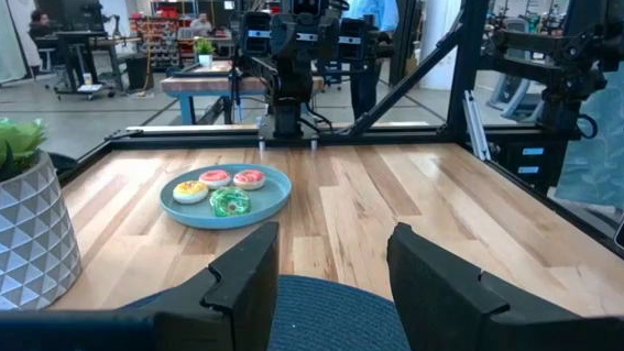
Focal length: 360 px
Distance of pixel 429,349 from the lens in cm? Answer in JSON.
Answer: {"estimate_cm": 7.8}
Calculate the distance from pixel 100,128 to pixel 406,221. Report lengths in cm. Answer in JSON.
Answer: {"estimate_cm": 381.9}
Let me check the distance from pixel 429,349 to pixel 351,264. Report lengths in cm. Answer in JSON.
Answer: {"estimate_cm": 31.5}
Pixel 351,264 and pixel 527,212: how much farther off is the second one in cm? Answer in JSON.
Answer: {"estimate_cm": 10.9}
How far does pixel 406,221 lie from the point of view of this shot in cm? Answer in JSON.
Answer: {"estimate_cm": 47.3}
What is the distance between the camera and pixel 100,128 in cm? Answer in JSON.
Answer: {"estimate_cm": 352.0}
